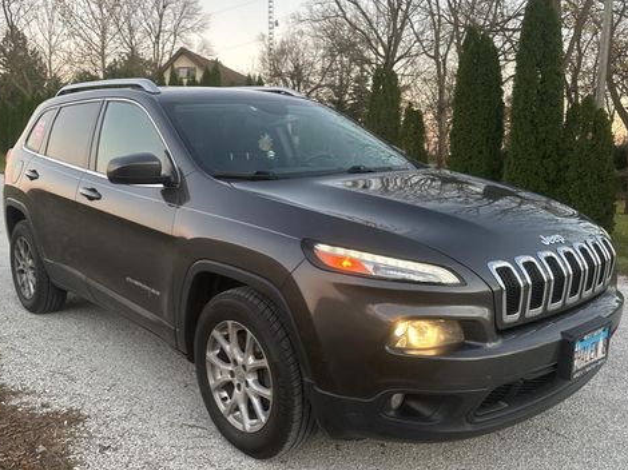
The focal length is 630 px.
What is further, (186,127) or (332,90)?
(332,90)

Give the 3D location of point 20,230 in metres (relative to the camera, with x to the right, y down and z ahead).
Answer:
(-2.52, -0.04, 5.28)

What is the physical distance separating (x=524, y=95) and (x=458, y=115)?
1695 millimetres

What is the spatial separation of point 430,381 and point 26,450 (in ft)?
6.72

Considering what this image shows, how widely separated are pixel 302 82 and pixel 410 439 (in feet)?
154

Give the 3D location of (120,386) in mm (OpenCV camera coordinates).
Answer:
(-1215, 954, 3865)

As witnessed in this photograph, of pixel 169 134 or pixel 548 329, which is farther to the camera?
pixel 169 134

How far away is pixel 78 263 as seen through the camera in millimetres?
4305

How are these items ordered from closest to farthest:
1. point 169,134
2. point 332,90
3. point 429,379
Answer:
point 429,379 < point 169,134 < point 332,90

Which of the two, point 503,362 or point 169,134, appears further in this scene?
point 169,134

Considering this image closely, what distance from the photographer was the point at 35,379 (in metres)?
3.94

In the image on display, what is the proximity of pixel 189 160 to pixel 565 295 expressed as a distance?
1967 mm

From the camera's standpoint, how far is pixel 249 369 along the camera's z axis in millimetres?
2929

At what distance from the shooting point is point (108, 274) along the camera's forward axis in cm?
392

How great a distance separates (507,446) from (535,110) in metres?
10.4

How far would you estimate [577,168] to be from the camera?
39.1 feet

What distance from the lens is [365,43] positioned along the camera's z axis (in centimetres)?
3716

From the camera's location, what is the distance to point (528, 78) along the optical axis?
12444mm

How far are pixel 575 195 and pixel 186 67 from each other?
183 feet

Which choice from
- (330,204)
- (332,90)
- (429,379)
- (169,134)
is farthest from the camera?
(332,90)

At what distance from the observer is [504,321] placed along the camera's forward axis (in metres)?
2.53

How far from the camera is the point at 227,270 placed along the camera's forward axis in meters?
2.93

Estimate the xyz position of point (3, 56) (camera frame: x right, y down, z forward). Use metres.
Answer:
(-18.95, -10.88, 37.74)
